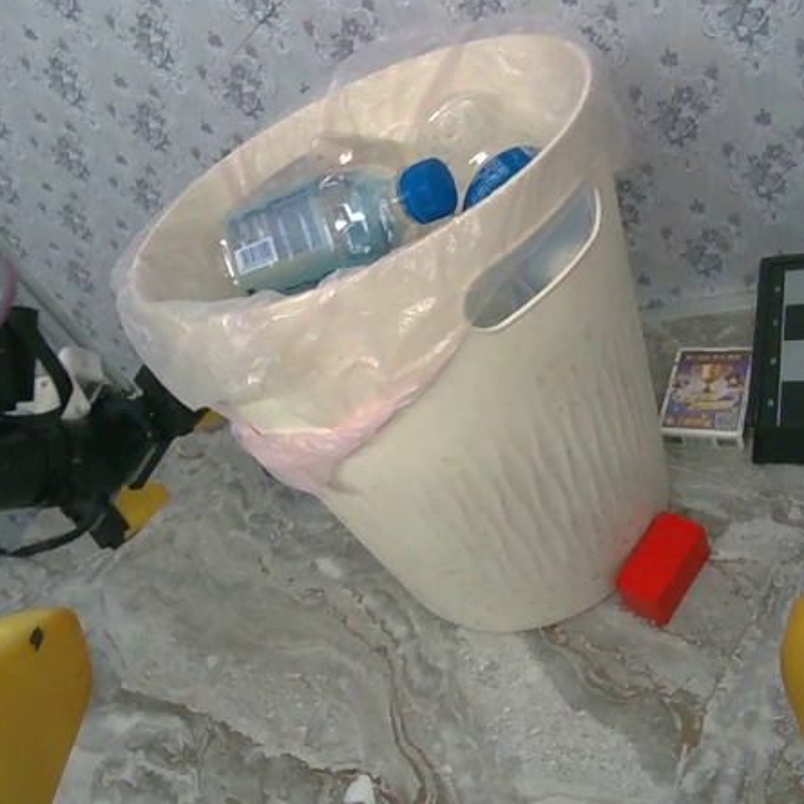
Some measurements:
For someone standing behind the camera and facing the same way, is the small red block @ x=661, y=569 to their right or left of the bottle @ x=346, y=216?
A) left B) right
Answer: B) right
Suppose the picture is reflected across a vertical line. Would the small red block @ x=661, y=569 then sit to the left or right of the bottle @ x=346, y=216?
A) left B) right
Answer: A) left
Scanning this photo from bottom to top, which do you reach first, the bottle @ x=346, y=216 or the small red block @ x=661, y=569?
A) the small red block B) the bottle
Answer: A) the small red block
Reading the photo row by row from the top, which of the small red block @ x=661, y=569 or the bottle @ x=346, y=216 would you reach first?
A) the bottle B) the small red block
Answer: A) the bottle
